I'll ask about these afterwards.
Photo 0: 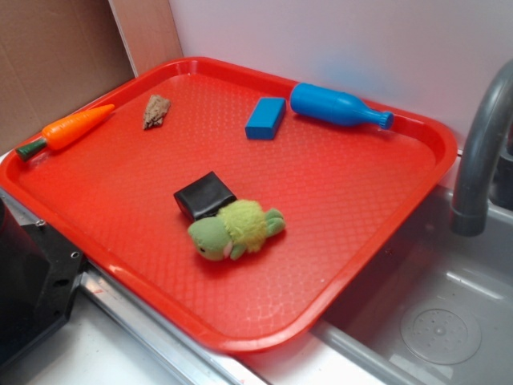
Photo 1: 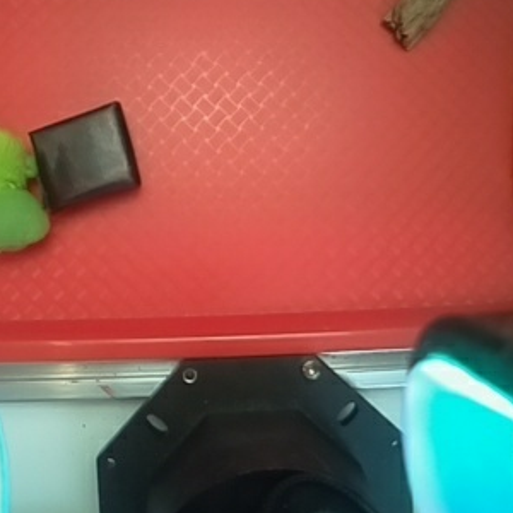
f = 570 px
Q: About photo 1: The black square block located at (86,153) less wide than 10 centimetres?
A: Yes
